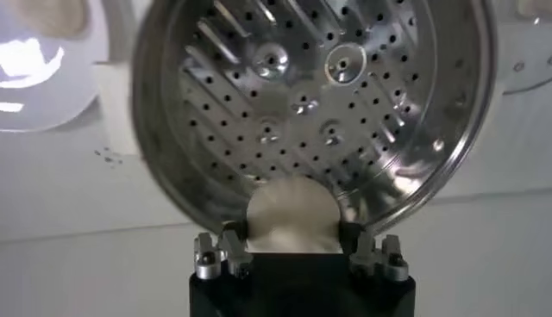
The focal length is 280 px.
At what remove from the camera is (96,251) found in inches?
20.03

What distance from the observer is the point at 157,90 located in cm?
26.4

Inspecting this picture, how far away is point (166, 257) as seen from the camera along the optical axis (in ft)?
1.604

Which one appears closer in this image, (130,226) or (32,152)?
(32,152)

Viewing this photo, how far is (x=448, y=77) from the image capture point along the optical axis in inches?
11.04

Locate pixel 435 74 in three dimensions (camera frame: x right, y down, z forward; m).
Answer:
(0.164, -0.090, 0.295)

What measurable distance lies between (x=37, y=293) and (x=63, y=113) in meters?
0.281

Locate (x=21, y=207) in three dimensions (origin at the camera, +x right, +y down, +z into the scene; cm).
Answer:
(-46.0, 8.5, 50.1)

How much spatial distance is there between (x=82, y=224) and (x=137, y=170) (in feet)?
0.568

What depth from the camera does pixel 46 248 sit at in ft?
1.706

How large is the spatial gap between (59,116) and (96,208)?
0.187 meters

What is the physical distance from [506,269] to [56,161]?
75.1cm

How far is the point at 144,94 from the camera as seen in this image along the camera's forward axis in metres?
0.225

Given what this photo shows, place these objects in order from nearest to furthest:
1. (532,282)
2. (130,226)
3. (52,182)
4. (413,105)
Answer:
(413,105) → (532,282) → (52,182) → (130,226)

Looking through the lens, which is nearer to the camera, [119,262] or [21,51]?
[21,51]

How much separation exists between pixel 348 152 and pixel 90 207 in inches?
18.68

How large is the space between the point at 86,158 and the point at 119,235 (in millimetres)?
168

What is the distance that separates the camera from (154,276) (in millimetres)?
454

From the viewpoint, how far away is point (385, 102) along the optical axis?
1.008ft

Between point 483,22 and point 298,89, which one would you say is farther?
point 298,89

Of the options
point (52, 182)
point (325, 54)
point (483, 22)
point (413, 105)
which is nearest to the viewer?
point (483, 22)

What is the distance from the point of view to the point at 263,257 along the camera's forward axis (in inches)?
6.50

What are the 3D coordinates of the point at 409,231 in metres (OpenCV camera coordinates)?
(0.240, 0.132, 0.519)
